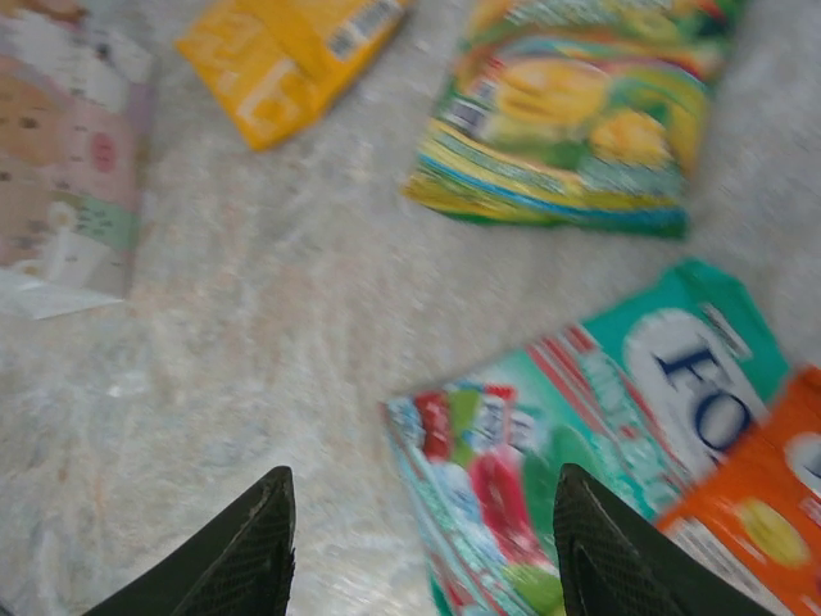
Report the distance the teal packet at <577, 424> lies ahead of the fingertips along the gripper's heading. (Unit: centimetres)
About 7.8 centimetres.

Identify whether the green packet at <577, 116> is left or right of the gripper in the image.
Right.

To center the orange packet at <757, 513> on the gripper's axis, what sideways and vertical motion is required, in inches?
It's 3.8 inches right and 1.8 inches down.

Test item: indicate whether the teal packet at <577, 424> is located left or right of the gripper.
I'd say right.

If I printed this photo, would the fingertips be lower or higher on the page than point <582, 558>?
The fingertips are higher in the photo.

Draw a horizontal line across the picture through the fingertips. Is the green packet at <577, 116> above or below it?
The green packet at <577, 116> appears above the fingertips in the picture.

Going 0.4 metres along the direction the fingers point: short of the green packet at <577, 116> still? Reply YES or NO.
NO

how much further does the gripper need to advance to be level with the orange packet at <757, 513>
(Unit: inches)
1.4 inches along the approach axis.

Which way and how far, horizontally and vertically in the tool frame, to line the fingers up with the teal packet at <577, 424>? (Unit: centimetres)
Go 5.7 centimetres right and 4.6 centimetres down.

